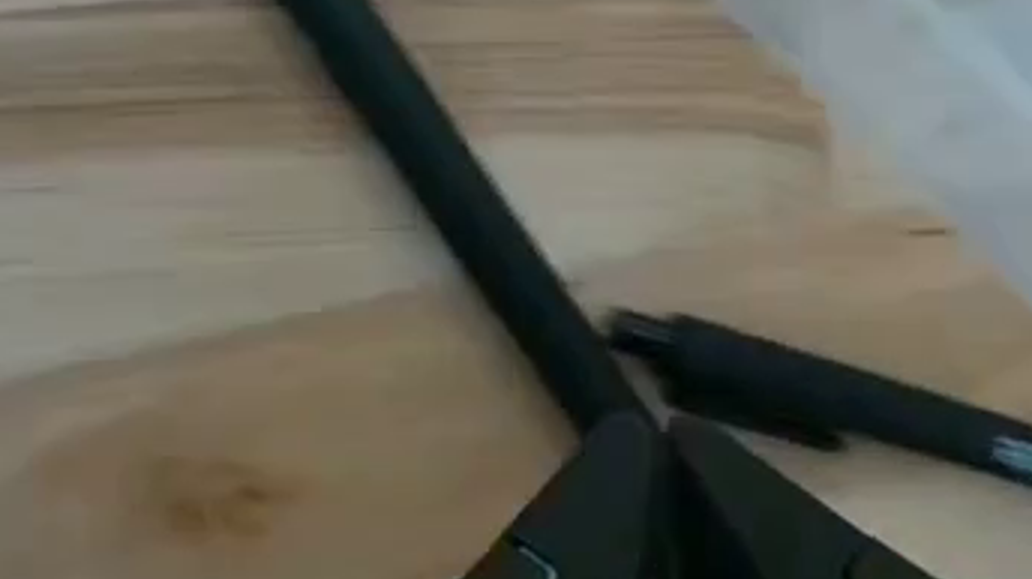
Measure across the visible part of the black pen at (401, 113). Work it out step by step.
True size ~ 1.1 cm
Endpoints: (369, 135), (434, 91)
Size in the image = sqrt((434 - 369)**2 + (135 - 91)**2) = 78 px
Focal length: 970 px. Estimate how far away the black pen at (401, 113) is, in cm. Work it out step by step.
Distance = focal length * true size / size in the image = 970 * 1.1 / 78 = 13.7 cm
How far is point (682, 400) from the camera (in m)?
0.150
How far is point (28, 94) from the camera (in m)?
0.127
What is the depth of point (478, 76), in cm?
14.1
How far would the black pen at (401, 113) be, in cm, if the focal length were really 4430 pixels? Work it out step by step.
Distance = focal length * true size / size in the image = 4430 * 1.1 / 78 = 62.5 cm
